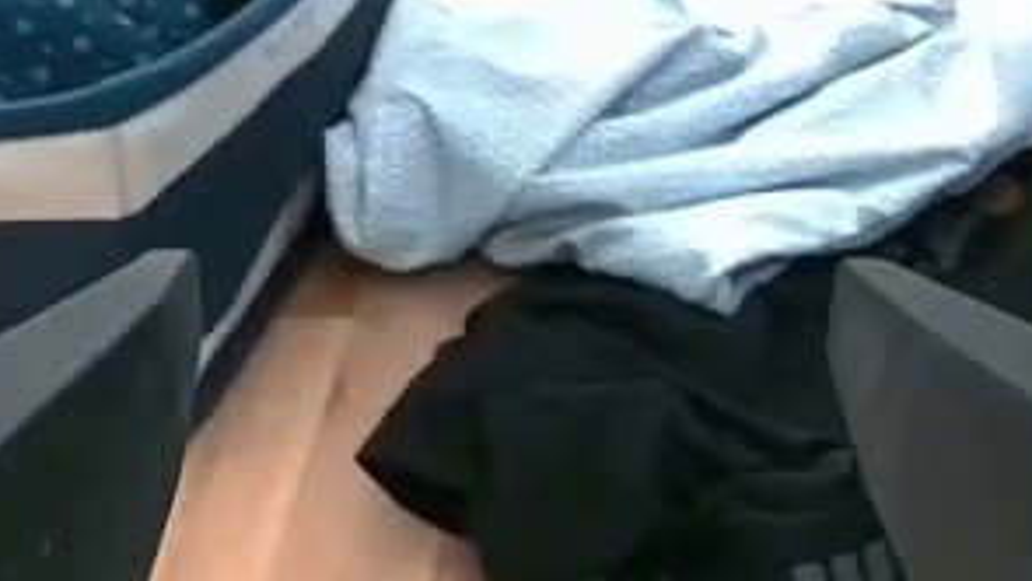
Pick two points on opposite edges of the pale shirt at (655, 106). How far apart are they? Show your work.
Real span ≈ 23.8 cm
Edges: (370, 71), (1015, 151)
Span in pixels = √((1015 - 370)² + (151 - 71)²) = 650 px
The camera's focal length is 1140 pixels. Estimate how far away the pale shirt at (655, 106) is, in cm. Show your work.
Depth = focal length × real span / span in pixels = 1140 × 23.8 / 650 = 41.7 cm
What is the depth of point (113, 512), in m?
0.084
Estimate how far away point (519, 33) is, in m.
0.446
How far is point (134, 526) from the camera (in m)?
0.089
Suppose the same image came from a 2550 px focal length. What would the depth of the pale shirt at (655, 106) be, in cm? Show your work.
Depth = focal length × real span / span in pixels = 2550 × 23.8 / 650 = 93.4 cm
